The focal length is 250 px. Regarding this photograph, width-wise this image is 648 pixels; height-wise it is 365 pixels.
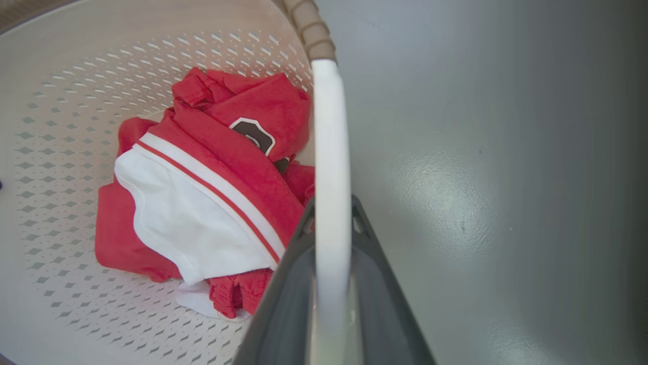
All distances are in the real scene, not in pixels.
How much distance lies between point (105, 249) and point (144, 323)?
0.072 metres

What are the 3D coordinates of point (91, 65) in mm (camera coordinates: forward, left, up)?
(171, 168, 84)

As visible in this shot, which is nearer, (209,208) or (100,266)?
(209,208)

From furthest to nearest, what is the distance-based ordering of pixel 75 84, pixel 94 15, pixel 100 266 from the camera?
1. pixel 100 266
2. pixel 75 84
3. pixel 94 15

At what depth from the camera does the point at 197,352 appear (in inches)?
7.30

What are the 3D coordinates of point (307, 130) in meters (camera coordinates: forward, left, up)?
(0.193, 0.013, 0.039)

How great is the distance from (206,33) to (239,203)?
0.354 feet

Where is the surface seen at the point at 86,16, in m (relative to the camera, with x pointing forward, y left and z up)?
(0.135, 0.139, 0.096)

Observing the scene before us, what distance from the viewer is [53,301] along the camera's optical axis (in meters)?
0.190

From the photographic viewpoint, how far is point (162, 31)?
148 mm

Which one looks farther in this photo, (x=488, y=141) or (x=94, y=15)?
(x=488, y=141)

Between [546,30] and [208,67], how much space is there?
0.920 feet

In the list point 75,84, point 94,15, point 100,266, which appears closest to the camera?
point 94,15

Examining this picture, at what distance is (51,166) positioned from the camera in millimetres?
207

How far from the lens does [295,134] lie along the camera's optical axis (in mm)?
186

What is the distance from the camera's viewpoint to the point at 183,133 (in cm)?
18.1

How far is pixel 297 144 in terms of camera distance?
0.631ft

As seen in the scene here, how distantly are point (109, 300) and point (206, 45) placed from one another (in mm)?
229

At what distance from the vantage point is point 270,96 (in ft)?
0.590

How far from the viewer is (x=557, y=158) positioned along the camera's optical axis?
8.15 inches

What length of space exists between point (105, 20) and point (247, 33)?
0.278 ft

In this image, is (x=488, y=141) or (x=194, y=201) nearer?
(x=194, y=201)

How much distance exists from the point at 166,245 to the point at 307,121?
14.5 cm
